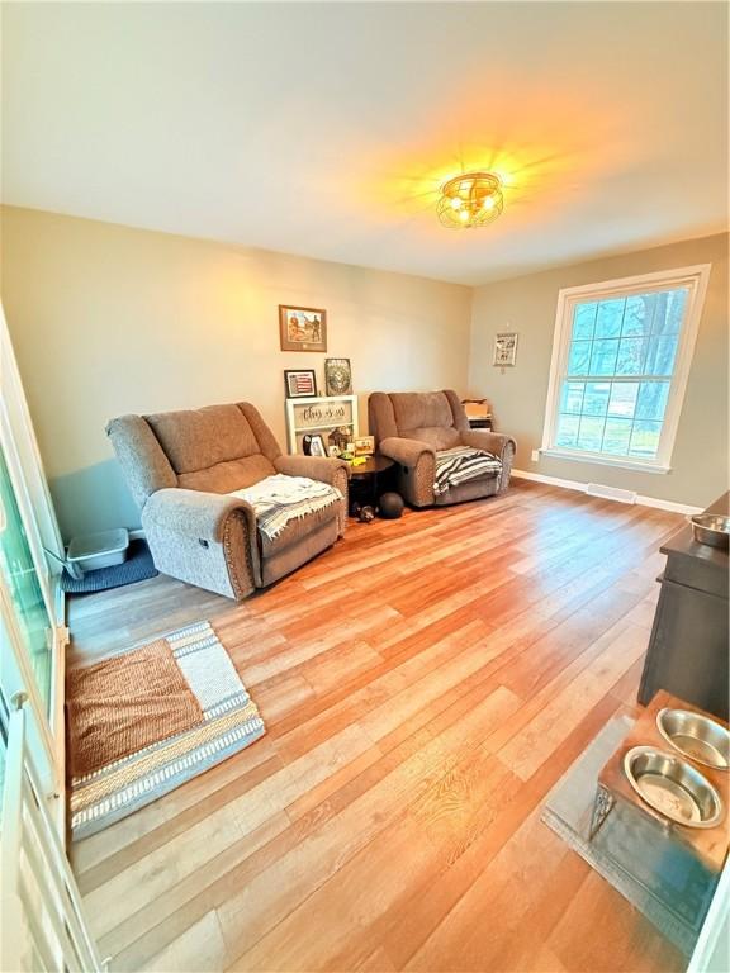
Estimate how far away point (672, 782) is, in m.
1.00
